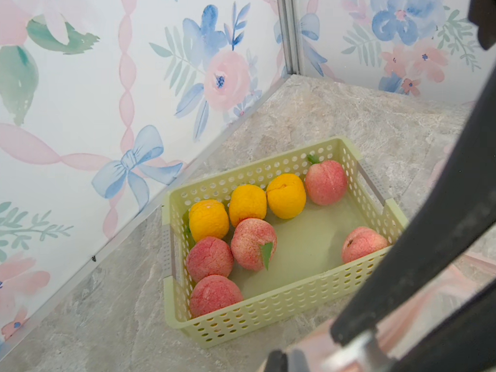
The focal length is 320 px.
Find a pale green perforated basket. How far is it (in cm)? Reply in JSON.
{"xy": [305, 279], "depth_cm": 35.8}
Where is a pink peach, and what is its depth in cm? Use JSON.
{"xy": [209, 259], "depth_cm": 42.4}
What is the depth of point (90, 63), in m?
0.47
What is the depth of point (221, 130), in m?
0.73
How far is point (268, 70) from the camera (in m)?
0.82
